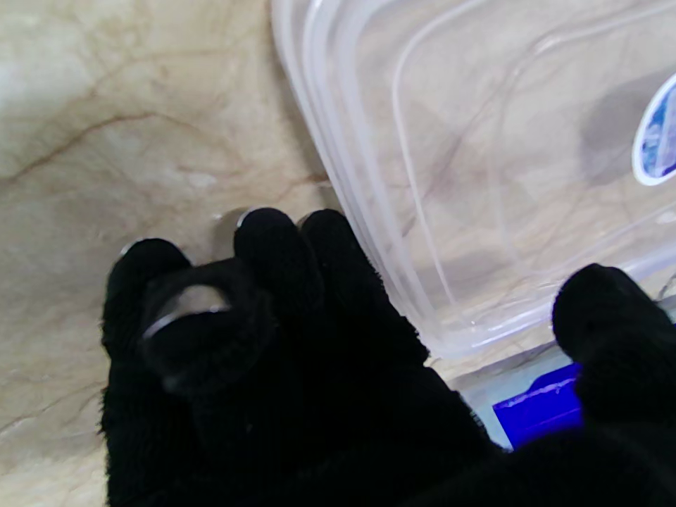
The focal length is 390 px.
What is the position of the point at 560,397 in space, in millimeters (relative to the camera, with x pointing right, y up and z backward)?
(97, -63, -164)

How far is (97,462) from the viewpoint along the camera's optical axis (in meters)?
0.166

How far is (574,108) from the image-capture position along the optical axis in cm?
10.8

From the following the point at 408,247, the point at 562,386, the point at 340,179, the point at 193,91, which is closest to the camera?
the point at 193,91

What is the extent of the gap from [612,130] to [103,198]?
14.6 cm

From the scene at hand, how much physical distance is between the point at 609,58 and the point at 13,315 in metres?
0.180

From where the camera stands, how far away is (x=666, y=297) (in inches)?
7.43

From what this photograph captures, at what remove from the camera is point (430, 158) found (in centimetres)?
10.8

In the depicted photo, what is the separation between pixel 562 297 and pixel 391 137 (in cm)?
6.4

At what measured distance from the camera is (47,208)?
3.69 inches

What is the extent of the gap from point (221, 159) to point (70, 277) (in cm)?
5.5

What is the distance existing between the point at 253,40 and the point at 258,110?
15mm

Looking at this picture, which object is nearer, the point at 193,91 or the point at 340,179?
the point at 193,91

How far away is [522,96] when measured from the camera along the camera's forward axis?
102mm

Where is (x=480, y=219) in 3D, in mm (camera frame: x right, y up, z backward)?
(48, 11, -127)

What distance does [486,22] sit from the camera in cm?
8.9

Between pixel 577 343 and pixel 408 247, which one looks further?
pixel 408 247

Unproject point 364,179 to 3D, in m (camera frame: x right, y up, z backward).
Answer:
(0.008, 0.021, -0.108)

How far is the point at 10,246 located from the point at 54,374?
2.10 inches

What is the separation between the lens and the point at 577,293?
0.329 ft

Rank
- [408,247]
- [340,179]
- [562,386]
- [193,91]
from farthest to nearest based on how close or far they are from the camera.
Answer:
1. [562,386]
2. [408,247]
3. [340,179]
4. [193,91]

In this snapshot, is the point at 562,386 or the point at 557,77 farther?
the point at 562,386

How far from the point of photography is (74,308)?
0.114 m
